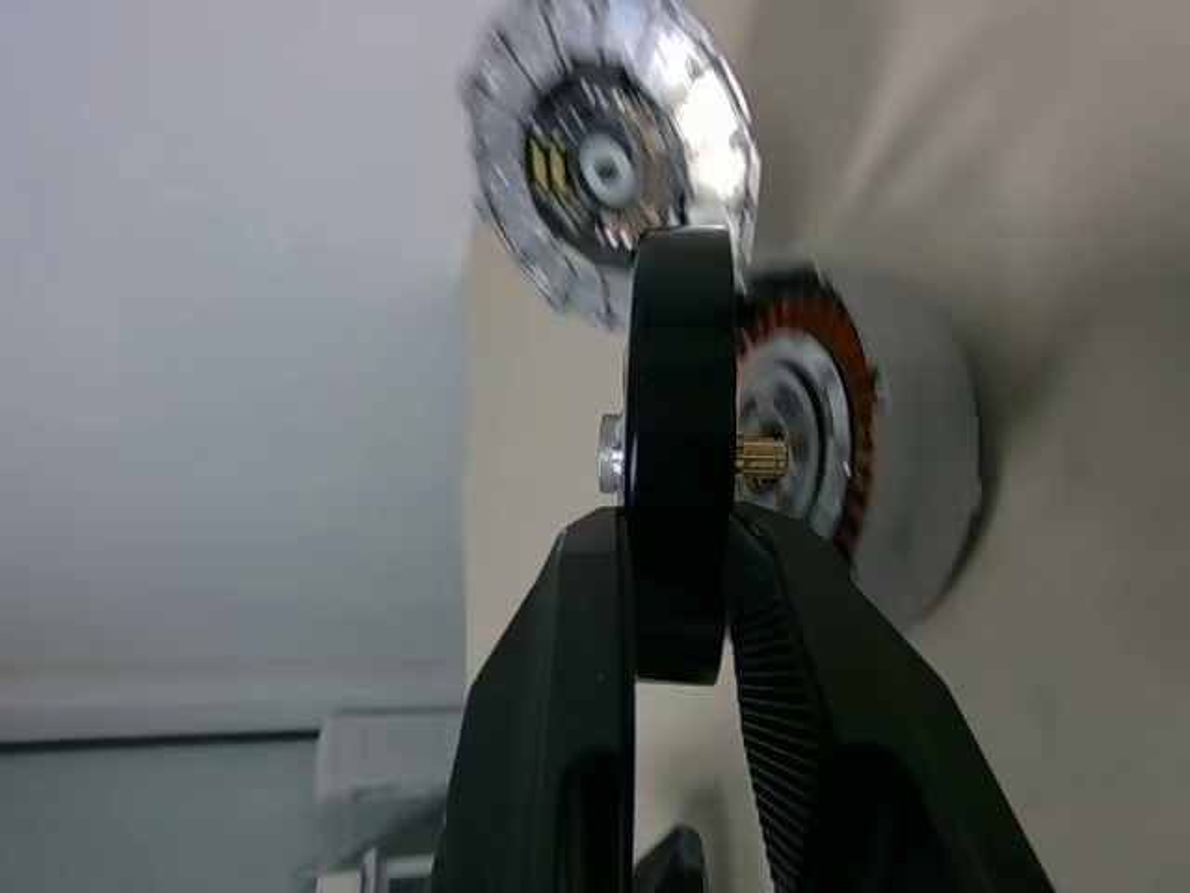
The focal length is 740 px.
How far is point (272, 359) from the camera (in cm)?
83.1
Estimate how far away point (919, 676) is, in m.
0.067
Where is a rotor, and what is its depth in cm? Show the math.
Position in the image: (681, 428)
Opposite edges: (625, 454), (734, 456)
Size in the image = sqrt((734 - 625)**2 + (456 - 454)**2) = 109 px
Actual size ~ 1.3 cm
Distance = focal length * actual size / size in the image = 740 * 1.3 / 109 = 8.8 cm
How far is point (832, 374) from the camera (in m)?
0.140
